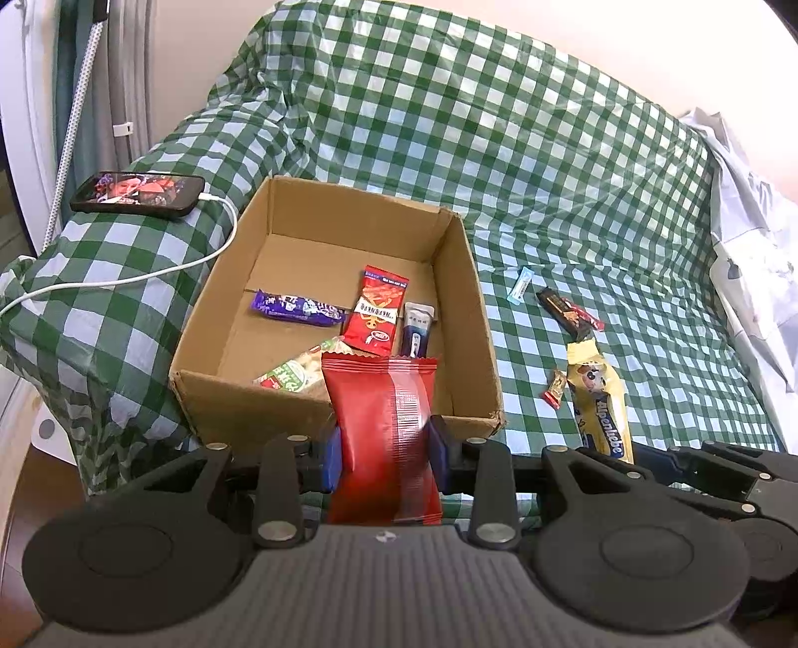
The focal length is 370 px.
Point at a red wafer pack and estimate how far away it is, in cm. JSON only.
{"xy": [369, 331], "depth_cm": 45.5}
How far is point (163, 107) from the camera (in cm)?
77.3
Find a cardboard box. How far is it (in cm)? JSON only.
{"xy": [305, 239], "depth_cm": 55.4}
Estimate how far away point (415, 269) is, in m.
0.570
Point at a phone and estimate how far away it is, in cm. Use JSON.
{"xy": [117, 192], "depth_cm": 31.0}
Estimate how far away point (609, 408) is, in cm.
17.5
